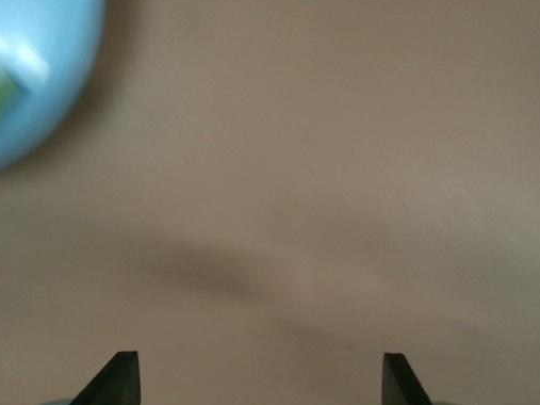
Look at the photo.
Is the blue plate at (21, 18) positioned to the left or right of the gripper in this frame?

left

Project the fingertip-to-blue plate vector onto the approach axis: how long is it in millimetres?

66

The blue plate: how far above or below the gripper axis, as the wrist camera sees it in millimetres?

up by 163

